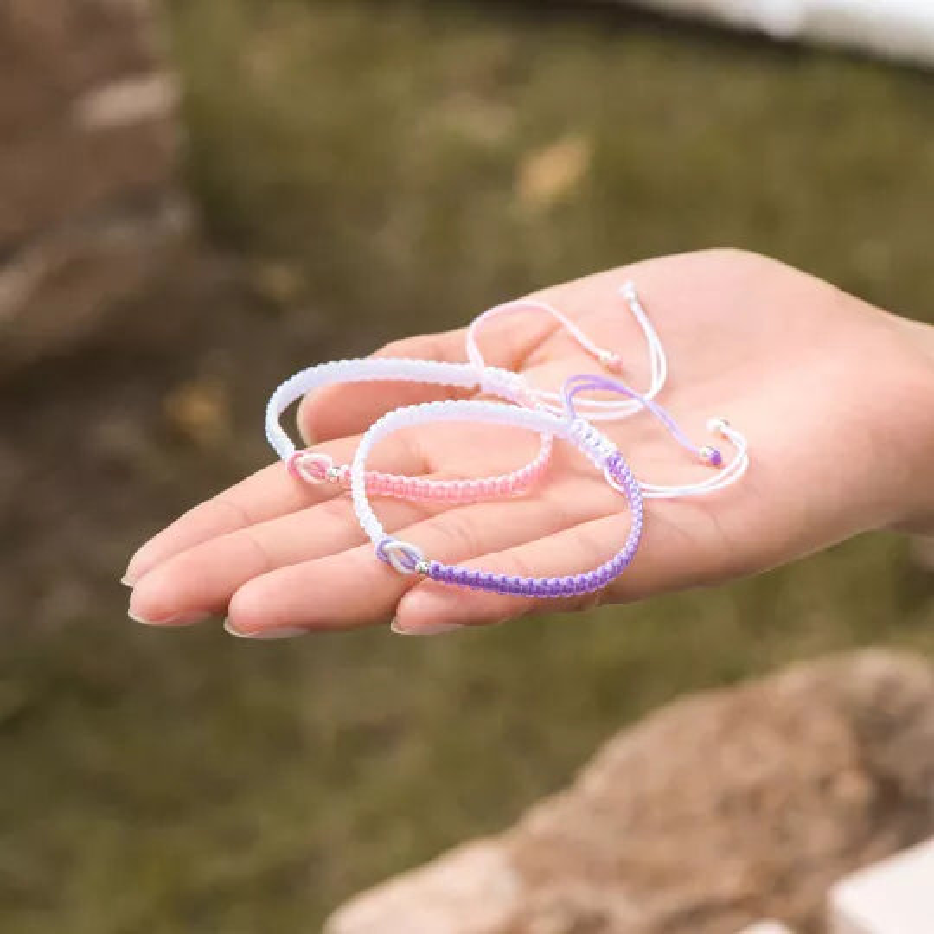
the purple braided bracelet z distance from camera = 18 inches.
